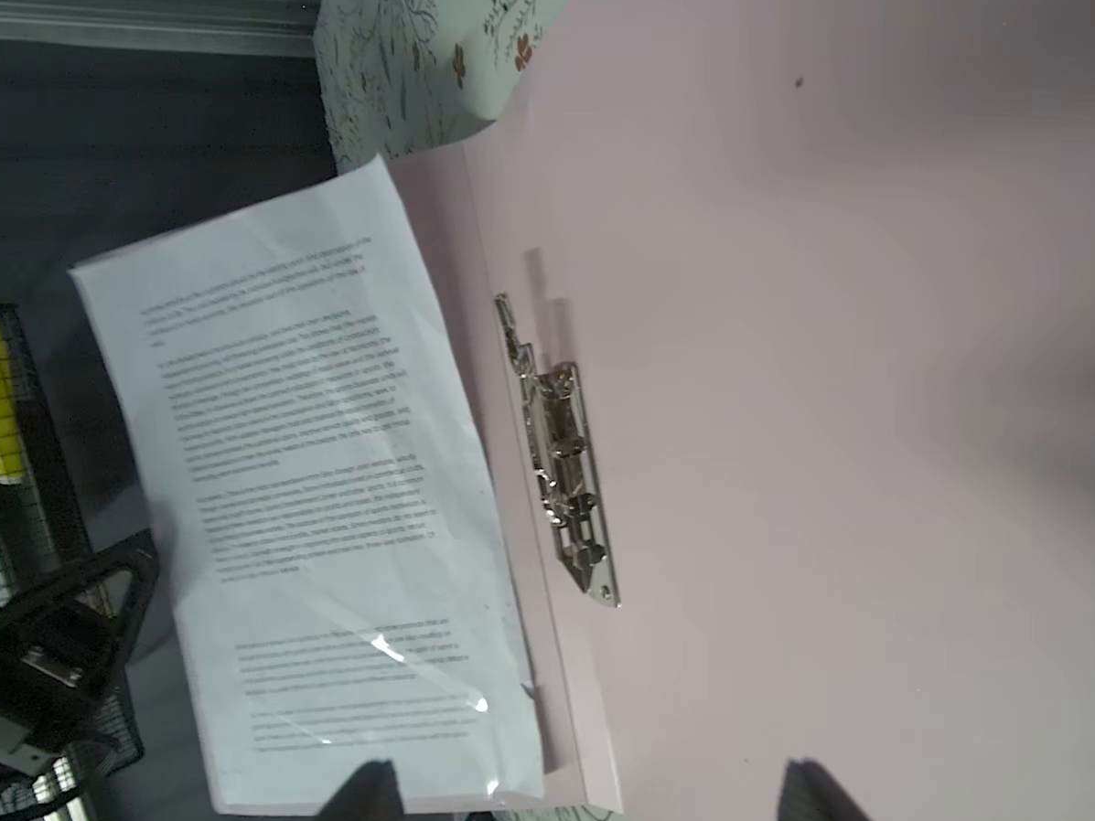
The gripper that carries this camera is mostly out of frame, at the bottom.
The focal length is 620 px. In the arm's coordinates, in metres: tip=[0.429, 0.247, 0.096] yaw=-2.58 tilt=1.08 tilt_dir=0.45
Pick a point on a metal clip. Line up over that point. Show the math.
Metal clip: pixel (558, 432)
Where the gripper would land: (909, 631)
Offset right in the picture ≈ -0.157 m
Offset up in the picture ≈ -0.007 m (measured parallel to the ground, though from here the point appears above the landing spot)
Picture right, in the arm's axes = (cos(yaw), sin(yaw)) = (cos(-2.58), sin(-2.58)) = (-0.846, -0.533)
Picture up, in the arm's axes = (-sin(yaw), cos(yaw)) = (0.533, -0.846)
Move = offset right × picture right + offset up × picture up = -0.157 × (-0.846, -0.533) + (-0.007) × (0.533, -0.846) = (0.129, 0.090) m
New position = tip + move = (0.429, 0.247) + (0.129, 0.090) = (0.558, 0.337) m
Length of the move = √(0.129² + 0.090²) = 0.157 m
Lined up already (within 0.02 m)? 0.157 ≥ 0.02, so no
